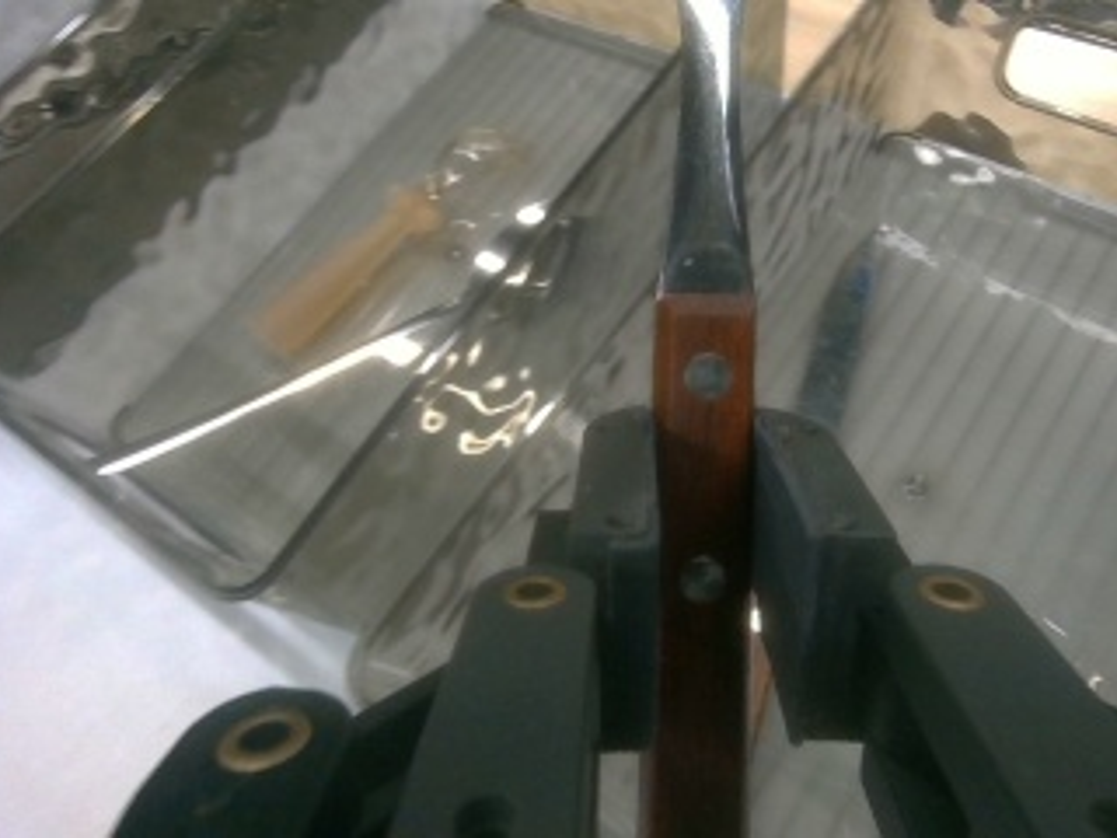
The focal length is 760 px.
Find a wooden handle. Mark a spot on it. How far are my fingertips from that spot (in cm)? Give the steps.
Where the fingertips would meet: pixel (693, 478), depth ≈ 11.2 cm
Wooden handle: pixel (298, 315), depth ≈ 27.3 cm
Ahead = object depth − fingertip depth = 27.3 − 11.2 = 16.1 cm
Right of the fingertips ≈ -13.0 cm
Down from the fingertips ≈ -4.7 cm
Total distance = √(ahead² + right² + down²) = √(16.1² + (-13.0)² + (-4.7)²) = 21.2 cm
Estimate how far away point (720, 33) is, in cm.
8.9
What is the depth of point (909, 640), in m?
0.06
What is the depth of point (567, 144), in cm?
31.0
